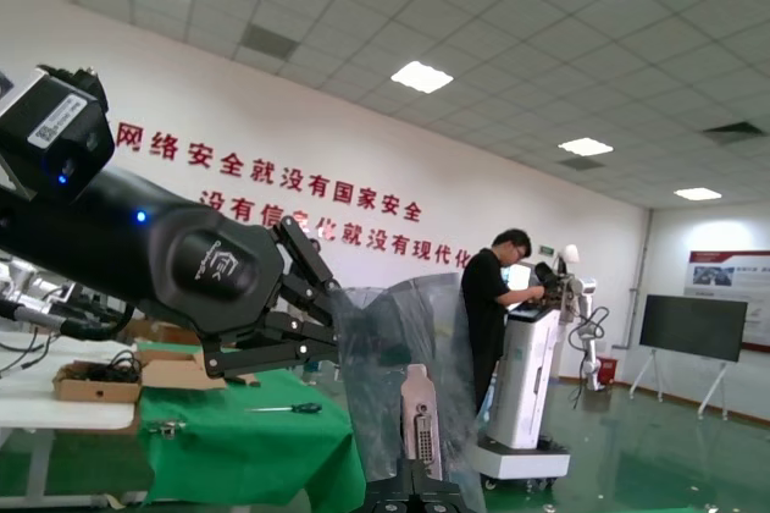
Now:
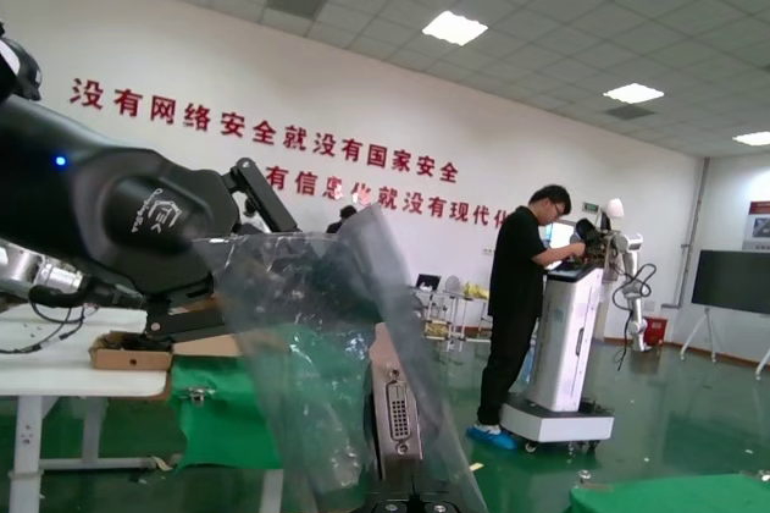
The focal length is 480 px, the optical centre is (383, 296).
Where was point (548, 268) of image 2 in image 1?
[509, 308]
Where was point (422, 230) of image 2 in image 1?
[385, 266]
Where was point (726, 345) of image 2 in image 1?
[671, 385]
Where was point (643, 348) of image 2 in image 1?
[597, 387]
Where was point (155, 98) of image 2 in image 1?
[122, 124]
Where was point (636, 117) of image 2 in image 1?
[587, 169]
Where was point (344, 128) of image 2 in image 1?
[312, 165]
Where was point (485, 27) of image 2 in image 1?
[450, 78]
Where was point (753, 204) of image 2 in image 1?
[693, 253]
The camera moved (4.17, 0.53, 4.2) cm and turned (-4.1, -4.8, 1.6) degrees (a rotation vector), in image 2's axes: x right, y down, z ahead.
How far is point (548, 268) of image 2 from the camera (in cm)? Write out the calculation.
Match in image 1: (509, 308)
Lens distortion: small
With the camera's turn undone = (509, 308) rotated by (4.1, 4.8, -1.6) degrees = (553, 269)
Parallax in x = 553 − 548 = 5 px, too small to triangulate
Estimated depth ≈ 302.5 cm
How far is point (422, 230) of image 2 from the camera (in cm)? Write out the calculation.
Match in image 1: (385, 266)
Lens distortion: small
With the camera's turn undone = (385, 266) rotated by (4.1, 4.8, -1.6) degrees = (424, 230)
Parallax in x = 424 − 422 = 2 px, too small to triangulate
Estimated depth ≈ 673.8 cm
